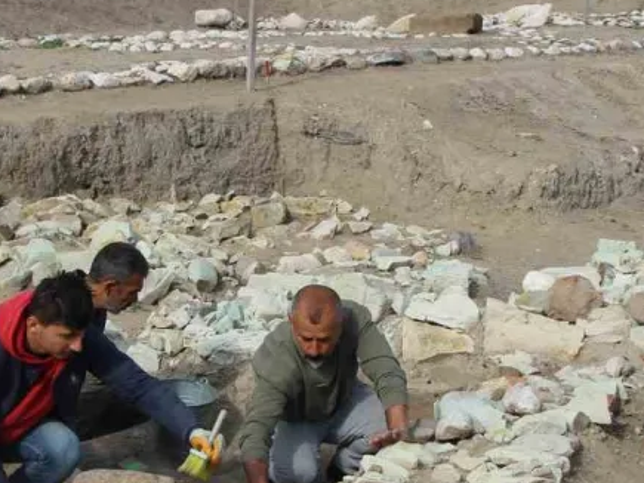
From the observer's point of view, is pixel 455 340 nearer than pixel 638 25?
Yes

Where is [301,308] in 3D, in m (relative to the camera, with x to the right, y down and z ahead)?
(-0.08, 0.25, 4.83)

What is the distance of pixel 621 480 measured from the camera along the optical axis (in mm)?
4896

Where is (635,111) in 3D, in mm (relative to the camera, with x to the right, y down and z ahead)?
(2981, -1228, 12553)

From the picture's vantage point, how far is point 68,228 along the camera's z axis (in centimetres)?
878

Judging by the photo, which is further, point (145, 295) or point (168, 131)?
point (168, 131)

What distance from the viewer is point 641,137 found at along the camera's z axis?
11480 millimetres

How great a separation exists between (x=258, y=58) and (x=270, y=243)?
388 centimetres

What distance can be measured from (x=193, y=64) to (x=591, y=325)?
6.13 metres

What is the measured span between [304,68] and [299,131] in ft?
5.51

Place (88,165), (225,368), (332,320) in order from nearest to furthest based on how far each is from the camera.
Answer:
(332,320) → (225,368) → (88,165)

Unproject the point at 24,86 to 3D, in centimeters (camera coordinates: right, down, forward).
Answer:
(-248, -129, 1072)

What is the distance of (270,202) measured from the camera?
10060mm

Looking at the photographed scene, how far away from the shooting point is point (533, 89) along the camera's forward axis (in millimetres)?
12074

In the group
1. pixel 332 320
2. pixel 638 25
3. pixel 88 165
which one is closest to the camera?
pixel 332 320

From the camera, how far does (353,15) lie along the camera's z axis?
2338 cm

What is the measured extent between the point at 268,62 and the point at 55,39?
414 cm

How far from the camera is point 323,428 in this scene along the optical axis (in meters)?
5.38

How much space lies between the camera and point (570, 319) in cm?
678

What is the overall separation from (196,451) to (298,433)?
1.62 ft

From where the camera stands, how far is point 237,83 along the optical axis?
11.6 m

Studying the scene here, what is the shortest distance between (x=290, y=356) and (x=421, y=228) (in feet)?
15.4

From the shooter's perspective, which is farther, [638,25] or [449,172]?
[638,25]
